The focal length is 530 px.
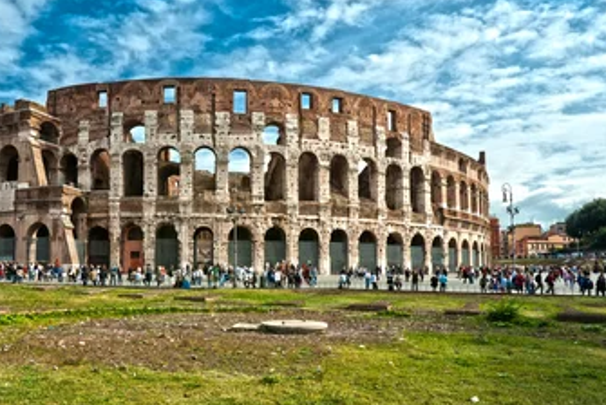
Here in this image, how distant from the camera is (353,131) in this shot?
150ft

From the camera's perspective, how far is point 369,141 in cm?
4706

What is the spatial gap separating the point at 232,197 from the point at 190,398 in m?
34.9

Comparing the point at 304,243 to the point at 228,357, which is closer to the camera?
the point at 228,357

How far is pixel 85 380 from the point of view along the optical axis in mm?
6977

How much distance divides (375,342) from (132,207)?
102 feet

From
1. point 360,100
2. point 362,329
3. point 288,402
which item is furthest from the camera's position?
point 360,100

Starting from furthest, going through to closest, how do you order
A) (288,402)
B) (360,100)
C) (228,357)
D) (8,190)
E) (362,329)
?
(360,100)
(8,190)
(362,329)
(228,357)
(288,402)

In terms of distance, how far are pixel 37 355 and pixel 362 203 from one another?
38.6 m

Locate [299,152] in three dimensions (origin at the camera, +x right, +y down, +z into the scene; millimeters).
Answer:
(-494, -3901, 43018)

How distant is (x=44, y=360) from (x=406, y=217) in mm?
41437

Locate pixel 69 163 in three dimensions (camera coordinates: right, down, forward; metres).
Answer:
(-18.90, -3.20, 40.89)

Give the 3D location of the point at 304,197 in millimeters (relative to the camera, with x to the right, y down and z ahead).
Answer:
(-61, -346, 46163)

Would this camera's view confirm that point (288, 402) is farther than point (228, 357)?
No

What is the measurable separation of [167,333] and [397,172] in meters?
39.5

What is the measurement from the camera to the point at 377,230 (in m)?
45.7

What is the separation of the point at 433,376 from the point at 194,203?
108 ft

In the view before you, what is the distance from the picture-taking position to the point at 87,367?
7.85 metres

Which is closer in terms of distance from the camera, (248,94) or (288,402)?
(288,402)

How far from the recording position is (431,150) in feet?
171

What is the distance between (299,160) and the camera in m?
45.3

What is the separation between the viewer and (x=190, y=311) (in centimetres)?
1734

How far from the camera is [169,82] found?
4070 cm
